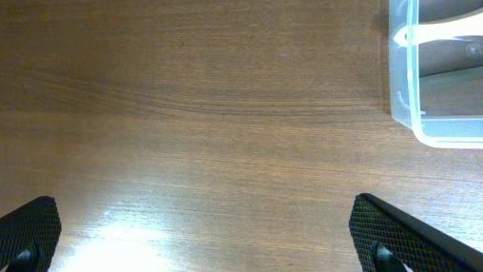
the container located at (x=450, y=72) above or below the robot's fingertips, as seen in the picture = above
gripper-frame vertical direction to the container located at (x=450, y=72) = down
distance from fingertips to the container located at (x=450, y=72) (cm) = 39.3
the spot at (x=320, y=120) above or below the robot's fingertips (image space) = above
